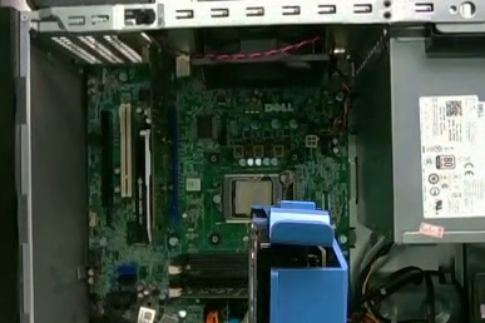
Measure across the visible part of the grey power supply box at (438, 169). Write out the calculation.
Real size ~ 11.6 cm
Endpoints: (438, 56), (438, 238)
Size in the image = 238 - 56 = 182 px
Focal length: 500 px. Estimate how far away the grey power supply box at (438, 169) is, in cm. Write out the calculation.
Depth = focal length * real size / size in the image = 500 * 11.6 / 182 = 31.9 cm
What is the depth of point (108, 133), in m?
0.457
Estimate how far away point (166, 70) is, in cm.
43.1
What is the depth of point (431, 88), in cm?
31.6
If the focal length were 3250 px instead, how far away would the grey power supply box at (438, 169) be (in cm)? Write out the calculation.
Depth = focal length * real size / size in the image = 3250 * 11.6 / 182 = 207.1 cm
